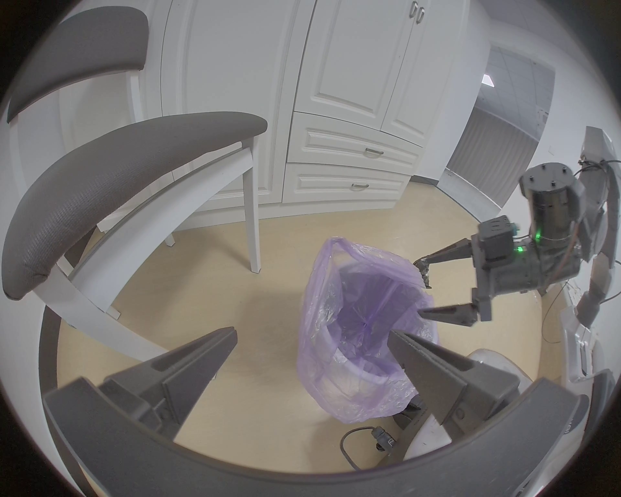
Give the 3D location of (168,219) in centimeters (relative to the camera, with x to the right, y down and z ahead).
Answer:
(-14.2, -3.0, 13.5)

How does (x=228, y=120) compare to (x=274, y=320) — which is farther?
(x=274, y=320)

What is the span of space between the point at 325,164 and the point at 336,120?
0.182 metres

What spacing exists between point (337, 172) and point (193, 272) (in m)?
0.692

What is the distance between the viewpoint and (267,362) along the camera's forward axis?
36.0 cm

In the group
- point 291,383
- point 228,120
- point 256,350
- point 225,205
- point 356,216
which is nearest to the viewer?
point 228,120

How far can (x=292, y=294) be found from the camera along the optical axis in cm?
51.5

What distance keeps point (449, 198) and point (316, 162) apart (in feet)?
7.185

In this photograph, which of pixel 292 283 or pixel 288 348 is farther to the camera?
pixel 292 283

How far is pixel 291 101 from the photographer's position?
0.423 m

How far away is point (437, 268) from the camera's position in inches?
28.57

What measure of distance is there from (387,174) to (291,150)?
55.4 centimetres

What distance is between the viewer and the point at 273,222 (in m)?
0.739

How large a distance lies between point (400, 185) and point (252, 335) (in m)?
1.069

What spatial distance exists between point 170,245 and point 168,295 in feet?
0.719

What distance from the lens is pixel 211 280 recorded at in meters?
0.485

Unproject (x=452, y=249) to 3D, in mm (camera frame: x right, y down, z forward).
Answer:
(213, 2, 205)

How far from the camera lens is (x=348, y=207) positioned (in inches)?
35.71

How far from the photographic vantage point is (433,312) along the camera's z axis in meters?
0.167

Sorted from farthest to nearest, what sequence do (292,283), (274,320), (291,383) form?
(292,283) > (274,320) > (291,383)

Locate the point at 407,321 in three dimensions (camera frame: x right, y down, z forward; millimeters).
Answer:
(175, 132, 263)

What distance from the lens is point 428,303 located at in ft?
0.834

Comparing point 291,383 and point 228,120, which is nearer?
point 228,120
